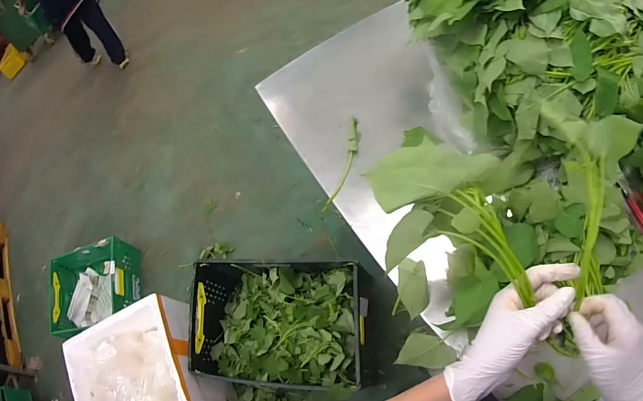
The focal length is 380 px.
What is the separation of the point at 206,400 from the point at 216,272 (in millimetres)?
448

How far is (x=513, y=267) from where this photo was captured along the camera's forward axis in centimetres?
30.0

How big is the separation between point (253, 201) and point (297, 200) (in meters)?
0.198

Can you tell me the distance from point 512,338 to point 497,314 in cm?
3.1

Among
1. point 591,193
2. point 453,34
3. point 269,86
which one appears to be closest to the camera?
point 591,193

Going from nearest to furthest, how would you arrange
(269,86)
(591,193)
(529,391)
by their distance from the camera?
(591,193) < (529,391) < (269,86)

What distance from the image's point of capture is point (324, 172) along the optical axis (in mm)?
646

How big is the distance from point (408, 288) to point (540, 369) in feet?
0.719

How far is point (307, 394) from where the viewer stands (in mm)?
1195

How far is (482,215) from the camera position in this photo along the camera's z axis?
0.308m

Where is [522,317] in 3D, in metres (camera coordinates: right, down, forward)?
(0.165, 0.104, 0.282)

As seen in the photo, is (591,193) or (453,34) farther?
(453,34)

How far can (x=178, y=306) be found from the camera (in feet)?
3.886

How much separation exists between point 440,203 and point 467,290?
190 mm

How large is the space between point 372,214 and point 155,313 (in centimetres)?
86.6

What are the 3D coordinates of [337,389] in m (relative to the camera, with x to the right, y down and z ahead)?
(0.013, 0.501, 0.936)

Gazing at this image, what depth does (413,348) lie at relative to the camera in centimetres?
49.3

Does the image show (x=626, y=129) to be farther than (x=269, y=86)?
No

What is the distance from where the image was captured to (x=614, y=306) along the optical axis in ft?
0.843

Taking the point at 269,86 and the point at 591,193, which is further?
the point at 269,86

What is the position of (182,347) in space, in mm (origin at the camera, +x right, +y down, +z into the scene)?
(-475, 456, 1107)

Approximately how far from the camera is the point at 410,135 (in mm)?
628

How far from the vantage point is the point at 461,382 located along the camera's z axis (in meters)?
0.288
